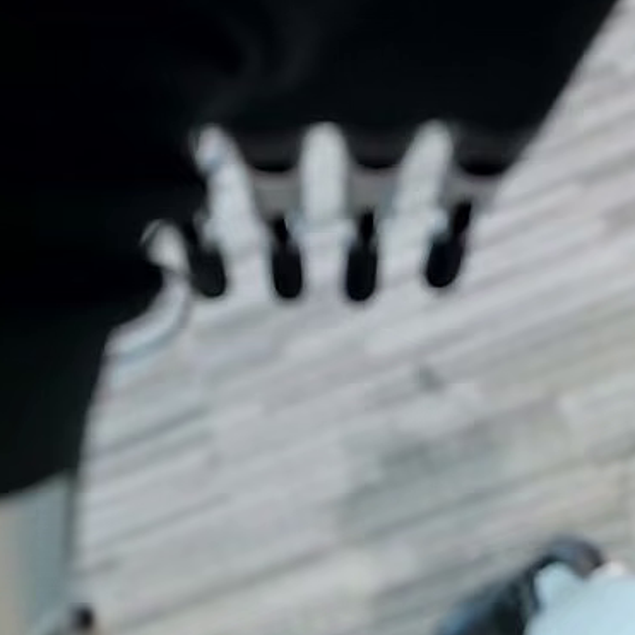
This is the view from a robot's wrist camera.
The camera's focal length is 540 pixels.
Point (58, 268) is 0.543 m above the floor.
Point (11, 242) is 0.548 m above the floor.
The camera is 0.593 m above the floor.
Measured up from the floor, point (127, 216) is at 0.543 m.
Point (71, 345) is 0.534 m above the floor.
